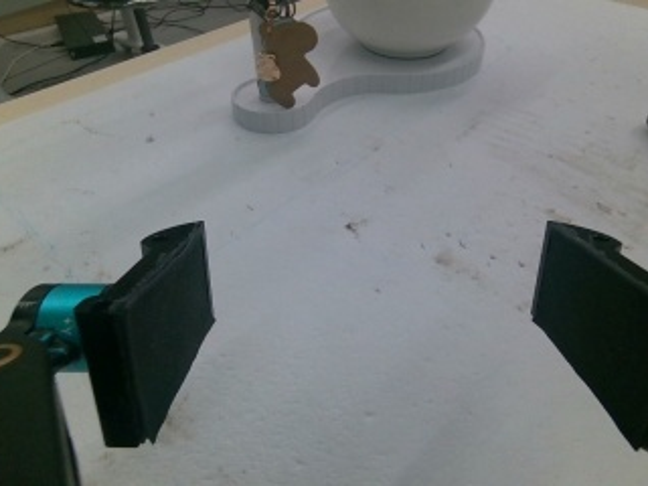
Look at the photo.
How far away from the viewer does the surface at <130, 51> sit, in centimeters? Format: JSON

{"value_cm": 183.8}

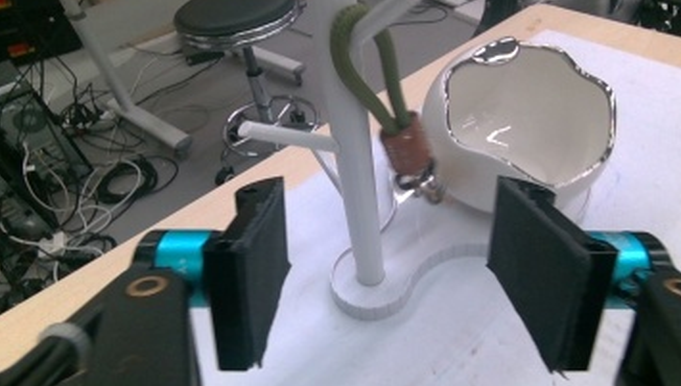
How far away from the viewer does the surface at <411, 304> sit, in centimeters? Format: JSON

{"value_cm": 29.0}

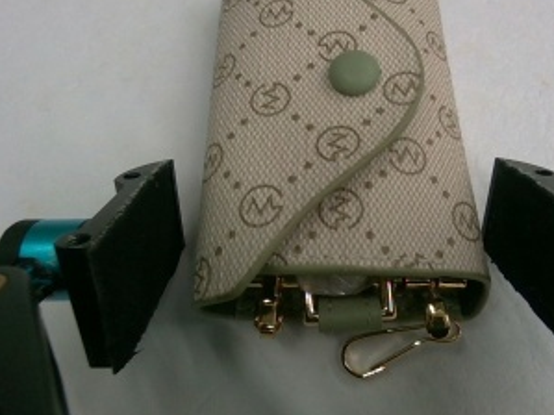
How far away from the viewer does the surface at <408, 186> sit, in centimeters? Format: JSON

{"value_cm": 7.7}

